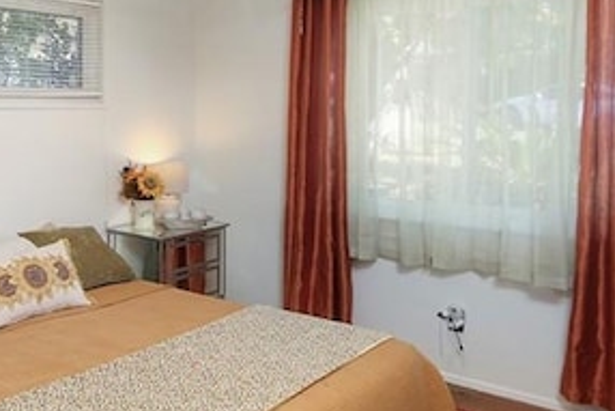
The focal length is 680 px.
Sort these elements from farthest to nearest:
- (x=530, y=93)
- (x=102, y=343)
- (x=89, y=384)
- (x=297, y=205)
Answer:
(x=297, y=205), (x=530, y=93), (x=102, y=343), (x=89, y=384)

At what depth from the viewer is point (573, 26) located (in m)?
3.27

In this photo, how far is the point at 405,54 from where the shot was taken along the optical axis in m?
3.70

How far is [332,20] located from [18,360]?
2475mm

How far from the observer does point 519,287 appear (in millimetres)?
3630

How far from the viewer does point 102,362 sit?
7.70ft

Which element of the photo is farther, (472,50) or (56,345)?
(472,50)

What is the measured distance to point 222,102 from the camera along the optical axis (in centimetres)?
443

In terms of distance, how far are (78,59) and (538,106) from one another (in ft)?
8.09

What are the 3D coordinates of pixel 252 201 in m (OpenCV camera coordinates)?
(-0.37, -0.04, 4.39)

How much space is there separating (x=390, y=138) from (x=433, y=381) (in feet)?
5.11

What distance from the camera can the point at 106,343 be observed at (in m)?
2.54

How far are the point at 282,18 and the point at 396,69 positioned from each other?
841 mm

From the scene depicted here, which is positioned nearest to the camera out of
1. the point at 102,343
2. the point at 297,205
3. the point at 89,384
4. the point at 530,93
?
the point at 89,384

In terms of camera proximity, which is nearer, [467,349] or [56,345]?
[56,345]

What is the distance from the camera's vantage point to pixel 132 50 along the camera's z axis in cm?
401

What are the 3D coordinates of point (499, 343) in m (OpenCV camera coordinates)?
(0.94, 0.67, 3.72)

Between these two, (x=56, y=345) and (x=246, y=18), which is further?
(x=246, y=18)

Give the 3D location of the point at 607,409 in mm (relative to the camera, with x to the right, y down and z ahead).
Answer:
(1309, 889, 3413)

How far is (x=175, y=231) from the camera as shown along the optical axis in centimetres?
399

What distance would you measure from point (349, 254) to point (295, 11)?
144 cm

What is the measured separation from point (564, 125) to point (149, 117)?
91.8 inches

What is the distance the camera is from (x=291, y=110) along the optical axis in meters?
4.00
